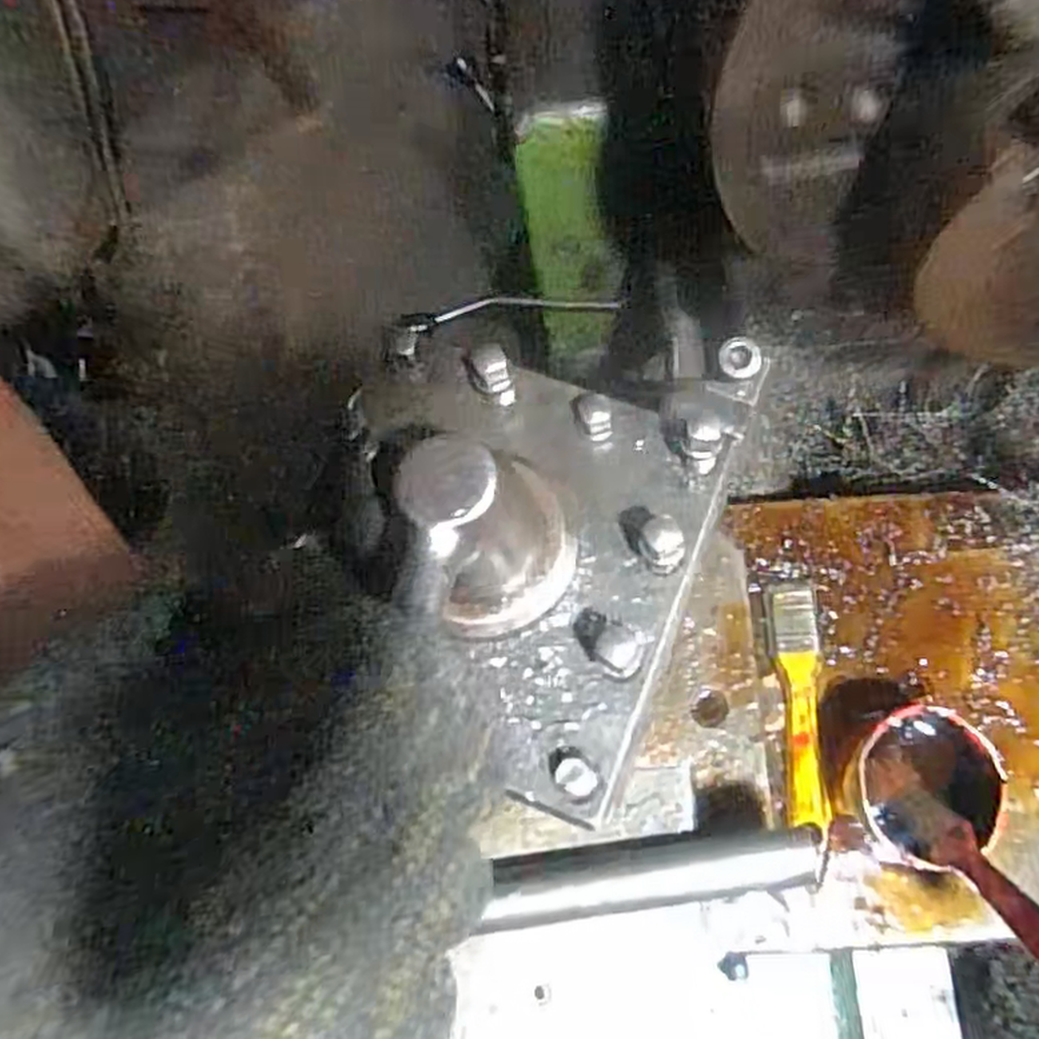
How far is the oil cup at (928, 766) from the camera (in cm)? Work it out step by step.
Edges: (925, 703), (926, 872)
Real size: about 7.5 cm
Size in the image = sqrt((926 - 925)^2 + (872 - 703)^2) = 169 px
Focal length: about 860 px
Depth = focal length * real size / size in the image = 860 * 7.5 / 169 = 38.2 cm
